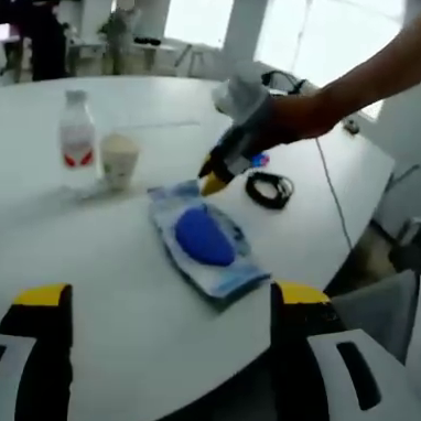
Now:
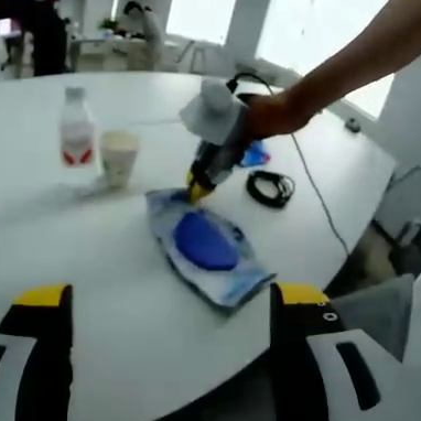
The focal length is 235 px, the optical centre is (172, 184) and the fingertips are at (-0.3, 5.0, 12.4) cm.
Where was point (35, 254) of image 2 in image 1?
[37, 254]
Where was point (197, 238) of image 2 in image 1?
[198, 235]
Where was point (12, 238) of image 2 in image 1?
[13, 240]
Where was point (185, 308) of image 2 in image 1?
[184, 302]
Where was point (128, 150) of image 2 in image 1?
[130, 152]
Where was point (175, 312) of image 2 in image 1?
[174, 309]
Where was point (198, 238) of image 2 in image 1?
[199, 235]
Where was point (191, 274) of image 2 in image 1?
[189, 269]
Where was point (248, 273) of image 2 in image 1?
[243, 269]
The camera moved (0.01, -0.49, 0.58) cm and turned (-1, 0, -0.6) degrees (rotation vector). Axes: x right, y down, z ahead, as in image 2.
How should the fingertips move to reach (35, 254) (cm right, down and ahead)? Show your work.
Match in image 1: (37, 254)
Lens distortion: too large to triangulate
Depth by eye ≈ 26.3 cm
Right of the camera ≈ -18.0 cm
Down from the camera ≈ 9.2 cm
From the fingertips = (right, down, depth) − fingertips = (-18.0, 9.2, 26.3) − (-0.3, 5.0, 12.4) = (-17.7, 4.2, 13.9) cm
Between the fingers? no
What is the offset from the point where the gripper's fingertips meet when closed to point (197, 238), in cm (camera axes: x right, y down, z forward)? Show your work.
Match in image 1: (198, 235)
Lens distortion: small
Without the rotation = (198, 235) rotated by (1, 0, 0.6) degrees = (197, 231)
Parallax in y = 231 − 238 = -7 px, too small to triangulate
Depth by eye ≈ 32.7 cm
Right of the camera ≈ 3.6 cm
Down from the camera ≈ 7.7 cm
From the fingertips = (right, down, depth) − fingertips = (3.6, 7.7, 32.7) − (-0.3, 5.0, 12.4) = (3.9, 2.7, 20.3) cm
Between the fingers? no
